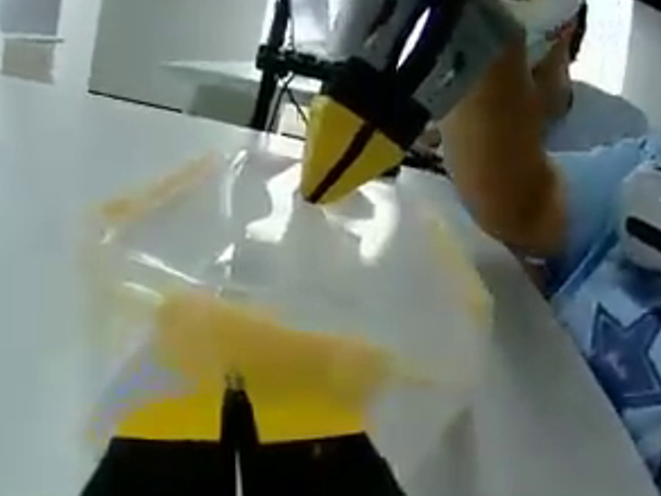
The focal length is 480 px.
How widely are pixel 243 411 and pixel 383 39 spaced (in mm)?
170

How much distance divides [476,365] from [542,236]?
19.6cm

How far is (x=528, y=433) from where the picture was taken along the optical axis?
22.1 cm

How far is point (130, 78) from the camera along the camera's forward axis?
176.10 inches

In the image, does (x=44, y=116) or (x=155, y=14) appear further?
(x=155, y=14)

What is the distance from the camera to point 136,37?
14.182 feet

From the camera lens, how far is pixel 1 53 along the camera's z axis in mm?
2453

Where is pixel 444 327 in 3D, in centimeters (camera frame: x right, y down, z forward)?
(7.8, 5.4, 31.3)

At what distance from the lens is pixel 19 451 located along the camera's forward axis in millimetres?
131

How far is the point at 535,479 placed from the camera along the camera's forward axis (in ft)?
0.621

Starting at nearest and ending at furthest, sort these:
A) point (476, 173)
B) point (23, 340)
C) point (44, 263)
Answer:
point (23, 340) < point (44, 263) < point (476, 173)

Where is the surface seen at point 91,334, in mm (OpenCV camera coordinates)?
(-112, 45, 207)

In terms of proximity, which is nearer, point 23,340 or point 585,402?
point 23,340

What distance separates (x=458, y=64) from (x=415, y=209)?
0.372 metres

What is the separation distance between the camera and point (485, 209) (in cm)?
40.1

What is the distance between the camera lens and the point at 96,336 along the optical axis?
8.11 inches

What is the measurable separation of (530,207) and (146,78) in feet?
16.054

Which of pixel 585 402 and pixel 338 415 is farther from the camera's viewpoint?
pixel 585 402

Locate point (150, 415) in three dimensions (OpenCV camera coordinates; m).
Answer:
(-0.035, 0.036, 0.090)

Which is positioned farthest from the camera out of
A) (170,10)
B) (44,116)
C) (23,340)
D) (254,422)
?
(170,10)

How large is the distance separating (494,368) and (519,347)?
1.69 inches

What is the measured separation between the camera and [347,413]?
0.100m

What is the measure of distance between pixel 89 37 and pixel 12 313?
478.0 centimetres
